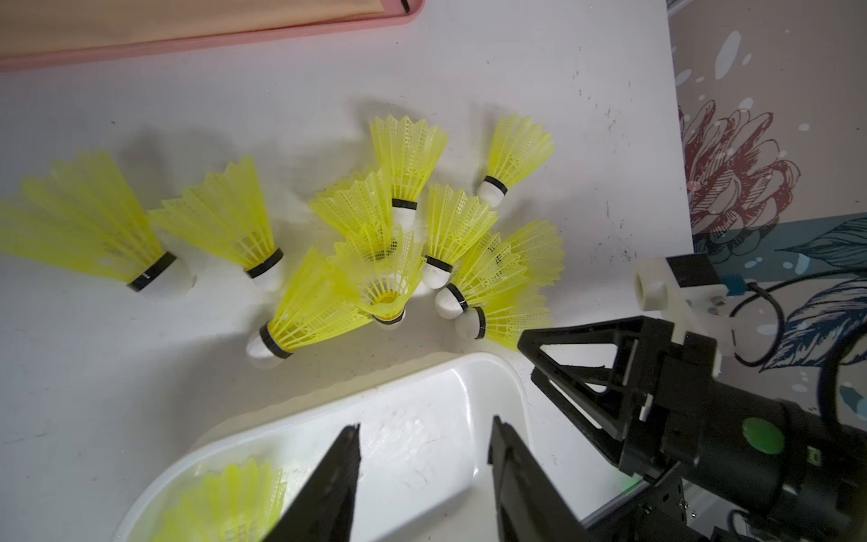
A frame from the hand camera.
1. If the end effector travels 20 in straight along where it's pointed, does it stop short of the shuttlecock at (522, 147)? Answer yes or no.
No
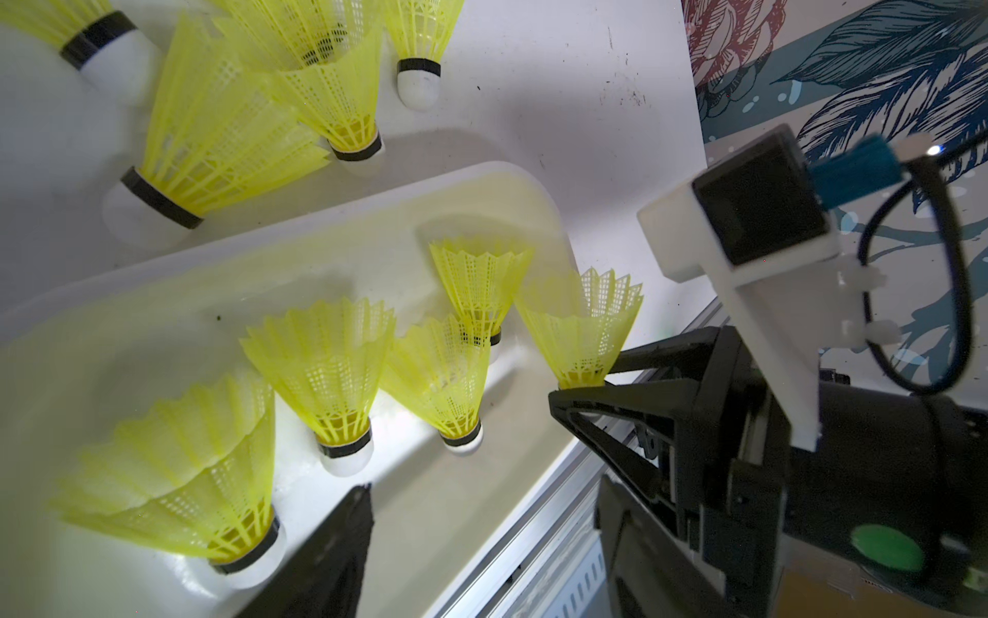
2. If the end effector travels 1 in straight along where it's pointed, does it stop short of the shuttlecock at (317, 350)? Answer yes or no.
Yes
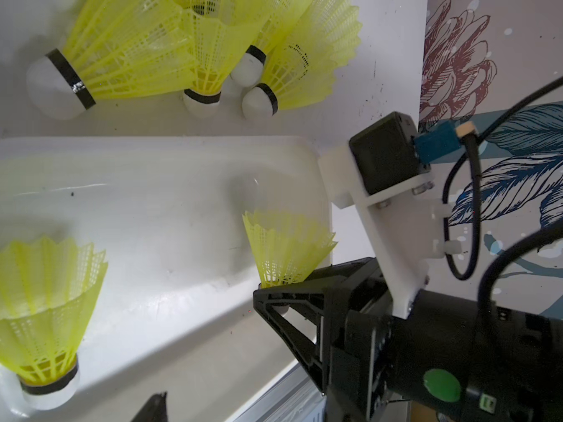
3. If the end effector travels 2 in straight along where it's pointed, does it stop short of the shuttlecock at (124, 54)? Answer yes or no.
Yes
